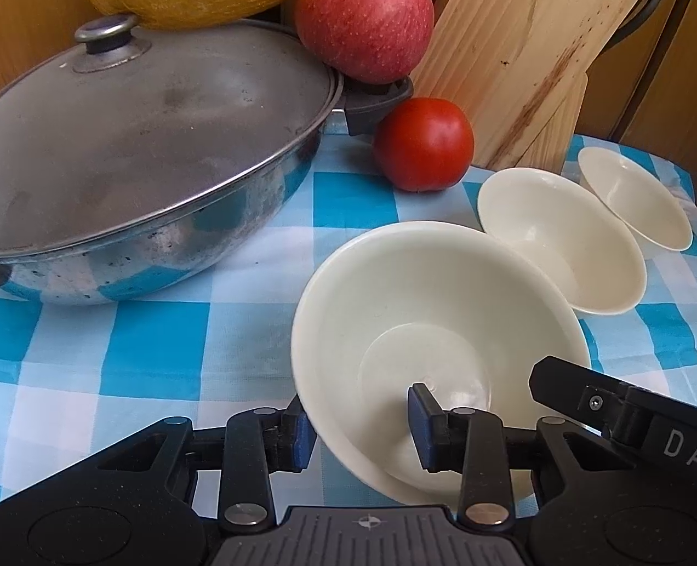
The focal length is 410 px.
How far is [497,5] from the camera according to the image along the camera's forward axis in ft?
0.678

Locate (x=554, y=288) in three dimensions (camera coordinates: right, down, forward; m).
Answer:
(0.082, 0.002, 0.150)

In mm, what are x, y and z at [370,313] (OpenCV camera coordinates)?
(9, 12, 163)

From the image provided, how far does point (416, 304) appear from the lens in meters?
0.170

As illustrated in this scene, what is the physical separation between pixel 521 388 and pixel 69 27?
445mm

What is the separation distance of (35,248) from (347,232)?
174 mm

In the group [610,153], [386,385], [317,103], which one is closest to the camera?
[386,385]

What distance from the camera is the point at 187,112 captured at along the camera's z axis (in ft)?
0.522

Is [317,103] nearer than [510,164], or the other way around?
[317,103]

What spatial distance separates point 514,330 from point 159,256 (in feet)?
0.495

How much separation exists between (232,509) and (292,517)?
1.1cm

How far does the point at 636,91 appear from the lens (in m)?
0.321

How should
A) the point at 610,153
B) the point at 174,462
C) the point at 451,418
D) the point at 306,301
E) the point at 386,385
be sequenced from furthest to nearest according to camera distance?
the point at 610,153, the point at 386,385, the point at 306,301, the point at 451,418, the point at 174,462

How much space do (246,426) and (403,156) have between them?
19.9 cm

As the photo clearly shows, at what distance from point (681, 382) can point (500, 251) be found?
0.187 m

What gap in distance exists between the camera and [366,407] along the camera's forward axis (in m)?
0.153

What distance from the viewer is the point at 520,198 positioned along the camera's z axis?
9.47 inches

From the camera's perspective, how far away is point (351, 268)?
0.504 feet

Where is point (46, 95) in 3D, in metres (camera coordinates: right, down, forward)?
(-0.164, -0.102, 0.160)

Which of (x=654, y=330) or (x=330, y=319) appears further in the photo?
(x=654, y=330)

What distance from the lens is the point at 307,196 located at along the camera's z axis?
26.4 cm

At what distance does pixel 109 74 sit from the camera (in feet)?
0.542

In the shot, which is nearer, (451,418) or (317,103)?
(451,418)
